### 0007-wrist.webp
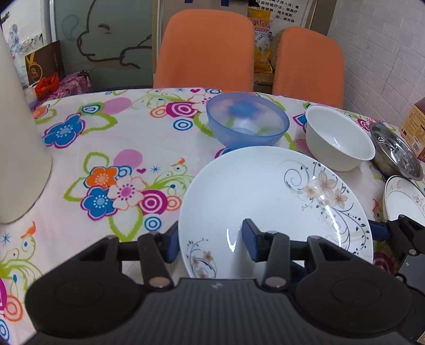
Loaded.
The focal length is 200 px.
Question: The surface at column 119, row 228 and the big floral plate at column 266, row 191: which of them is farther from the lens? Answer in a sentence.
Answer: Of the two, the surface at column 119, row 228 and the big floral plate at column 266, row 191, the farther is the big floral plate at column 266, row 191.

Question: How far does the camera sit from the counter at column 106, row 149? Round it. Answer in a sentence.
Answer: From the lens, the counter at column 106, row 149 is about 22 cm away.

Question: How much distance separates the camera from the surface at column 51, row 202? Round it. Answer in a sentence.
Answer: The z-distance from the camera to the surface at column 51, row 202 is 16 cm.

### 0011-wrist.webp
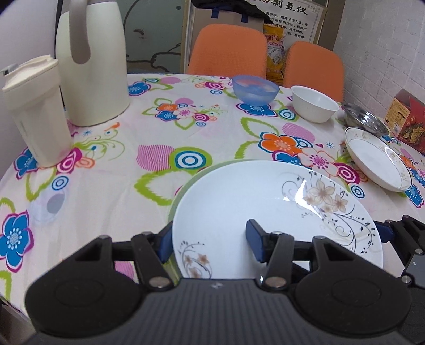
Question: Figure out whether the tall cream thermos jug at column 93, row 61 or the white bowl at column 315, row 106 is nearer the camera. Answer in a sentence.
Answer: Out of the white bowl at column 315, row 106 and the tall cream thermos jug at column 93, row 61, closest to the camera is the tall cream thermos jug.

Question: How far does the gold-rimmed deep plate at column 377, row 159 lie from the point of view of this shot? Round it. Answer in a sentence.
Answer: The gold-rimmed deep plate at column 377, row 159 lies at roughly 32 cm from the camera.

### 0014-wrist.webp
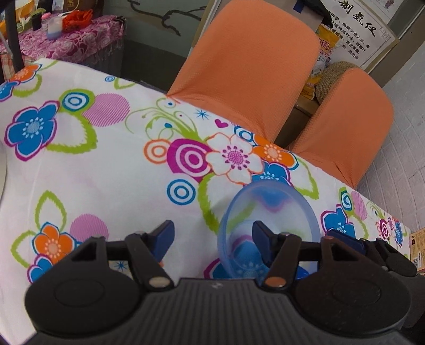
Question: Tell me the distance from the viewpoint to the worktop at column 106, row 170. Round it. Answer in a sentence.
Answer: Looking through the camera, the worktop at column 106, row 170 is about 16 cm away.

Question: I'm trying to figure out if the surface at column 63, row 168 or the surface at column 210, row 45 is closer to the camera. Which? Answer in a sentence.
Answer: Of the surface at column 63, row 168 and the surface at column 210, row 45, nearest the camera position is the surface at column 63, row 168.

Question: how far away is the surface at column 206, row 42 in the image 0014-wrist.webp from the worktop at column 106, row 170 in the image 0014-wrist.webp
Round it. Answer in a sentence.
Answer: From the worktop at column 106, row 170 in the image 0014-wrist.webp to the surface at column 206, row 42 in the image 0014-wrist.webp it is 54 cm.

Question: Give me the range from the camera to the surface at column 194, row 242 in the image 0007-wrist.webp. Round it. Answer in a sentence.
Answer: In camera coordinates, the surface at column 194, row 242 in the image 0007-wrist.webp has a depth of 14 cm.

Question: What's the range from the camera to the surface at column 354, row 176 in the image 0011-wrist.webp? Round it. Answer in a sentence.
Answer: The surface at column 354, row 176 in the image 0011-wrist.webp lies at roughly 27 cm from the camera.

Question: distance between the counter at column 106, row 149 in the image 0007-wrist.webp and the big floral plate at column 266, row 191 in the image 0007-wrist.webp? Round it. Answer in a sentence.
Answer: Measured in 3D, the distance from the counter at column 106, row 149 in the image 0007-wrist.webp to the big floral plate at column 266, row 191 in the image 0007-wrist.webp is 20 cm.

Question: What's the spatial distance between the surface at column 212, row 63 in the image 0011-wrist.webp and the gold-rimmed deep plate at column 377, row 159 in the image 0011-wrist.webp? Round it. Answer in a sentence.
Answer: The Euclidean distance from the surface at column 212, row 63 in the image 0011-wrist.webp to the gold-rimmed deep plate at column 377, row 159 in the image 0011-wrist.webp measures 79 cm.

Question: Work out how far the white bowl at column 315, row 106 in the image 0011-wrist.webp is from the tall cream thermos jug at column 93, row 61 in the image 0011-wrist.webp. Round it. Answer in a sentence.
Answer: Between the white bowl at column 315, row 106 in the image 0011-wrist.webp and the tall cream thermos jug at column 93, row 61 in the image 0011-wrist.webp, the distance is 39 cm.

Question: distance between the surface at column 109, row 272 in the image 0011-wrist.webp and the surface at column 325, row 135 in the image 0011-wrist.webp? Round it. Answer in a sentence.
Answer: The distance of the surface at column 109, row 272 in the image 0011-wrist.webp from the surface at column 325, row 135 in the image 0011-wrist.webp is about 40 cm.

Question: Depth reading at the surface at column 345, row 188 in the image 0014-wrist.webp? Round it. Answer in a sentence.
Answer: The distance from the camera to the surface at column 345, row 188 in the image 0014-wrist.webp comes out to 29 cm.

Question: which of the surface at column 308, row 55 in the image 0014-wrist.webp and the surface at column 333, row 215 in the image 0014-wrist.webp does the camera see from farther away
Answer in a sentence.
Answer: For the surface at column 308, row 55 in the image 0014-wrist.webp versus the surface at column 333, row 215 in the image 0014-wrist.webp, the deeper object is the surface at column 308, row 55 in the image 0014-wrist.webp.

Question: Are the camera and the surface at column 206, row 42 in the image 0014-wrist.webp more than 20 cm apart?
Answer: yes

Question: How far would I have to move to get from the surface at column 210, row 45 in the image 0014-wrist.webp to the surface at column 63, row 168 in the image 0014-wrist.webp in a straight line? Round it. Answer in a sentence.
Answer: The estimated distance from the surface at column 63, row 168 in the image 0014-wrist.webp to the surface at column 210, row 45 in the image 0014-wrist.webp is 55 cm.

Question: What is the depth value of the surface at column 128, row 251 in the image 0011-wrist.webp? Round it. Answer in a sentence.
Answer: As far as I can tell, the surface at column 128, row 251 in the image 0011-wrist.webp is 9 cm from the camera.

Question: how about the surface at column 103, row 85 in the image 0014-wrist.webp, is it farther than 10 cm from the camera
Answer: yes

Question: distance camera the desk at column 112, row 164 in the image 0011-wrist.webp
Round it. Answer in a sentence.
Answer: The distance from the camera to the desk at column 112, row 164 in the image 0011-wrist.webp comes out to 22 cm.

